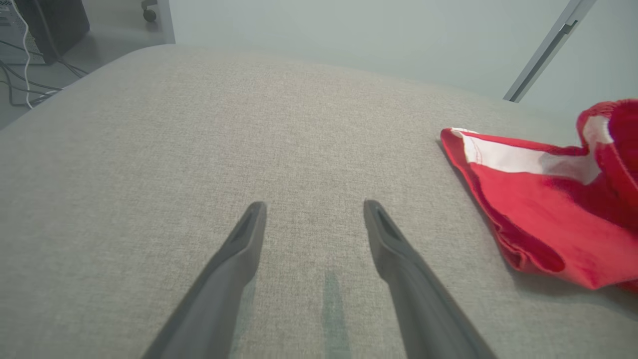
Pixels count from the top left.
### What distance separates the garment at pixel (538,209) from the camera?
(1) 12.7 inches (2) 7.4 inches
(2) 7.4 inches

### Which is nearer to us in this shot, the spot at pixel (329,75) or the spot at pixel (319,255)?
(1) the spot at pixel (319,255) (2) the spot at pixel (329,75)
(1) the spot at pixel (319,255)

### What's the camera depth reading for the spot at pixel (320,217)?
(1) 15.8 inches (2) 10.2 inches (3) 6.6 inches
(3) 6.6 inches

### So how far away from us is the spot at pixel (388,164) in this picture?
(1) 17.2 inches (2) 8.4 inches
(2) 8.4 inches

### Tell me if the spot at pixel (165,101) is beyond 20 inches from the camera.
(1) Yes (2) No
(2) No

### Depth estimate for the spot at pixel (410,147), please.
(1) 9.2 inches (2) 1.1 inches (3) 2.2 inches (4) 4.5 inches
(1) 9.2 inches

